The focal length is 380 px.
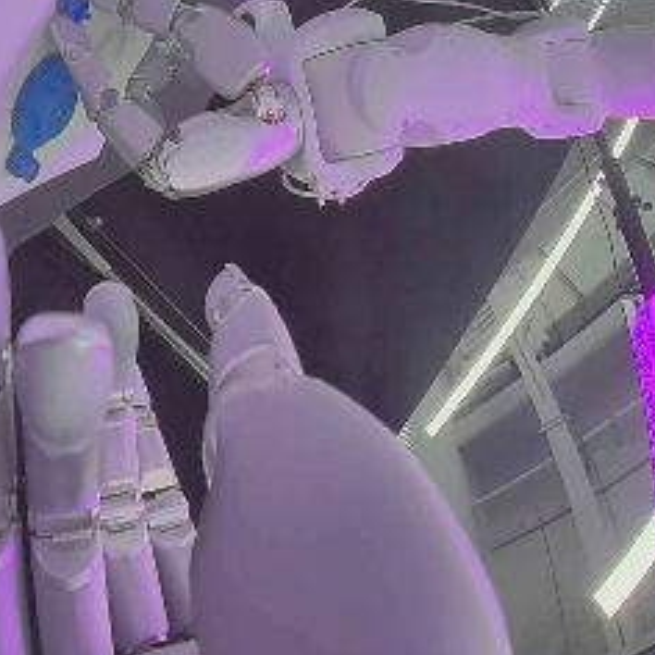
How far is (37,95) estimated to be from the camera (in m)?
0.187

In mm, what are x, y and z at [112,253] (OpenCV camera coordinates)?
(-635, -201, 1006)

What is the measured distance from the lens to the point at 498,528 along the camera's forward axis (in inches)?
99.08

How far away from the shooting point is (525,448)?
258.4 cm

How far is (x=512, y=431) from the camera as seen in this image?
9.082ft

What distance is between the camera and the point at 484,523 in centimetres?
265.1

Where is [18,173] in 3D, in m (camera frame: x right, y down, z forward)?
(-0.220, -0.105, 0.210)

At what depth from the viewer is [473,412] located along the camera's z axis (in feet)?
10.309

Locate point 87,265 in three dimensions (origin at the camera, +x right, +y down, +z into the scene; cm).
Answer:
(-65.3, -16.4, 89.8)

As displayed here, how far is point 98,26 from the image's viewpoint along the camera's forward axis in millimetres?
221

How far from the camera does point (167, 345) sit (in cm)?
97.0

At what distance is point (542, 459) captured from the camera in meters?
2.411
